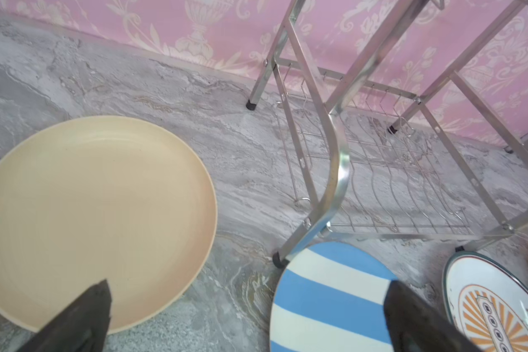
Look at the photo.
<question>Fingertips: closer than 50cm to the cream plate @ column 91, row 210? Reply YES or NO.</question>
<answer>YES</answer>
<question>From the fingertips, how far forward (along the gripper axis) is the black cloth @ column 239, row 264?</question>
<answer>No black cloth visible</answer>
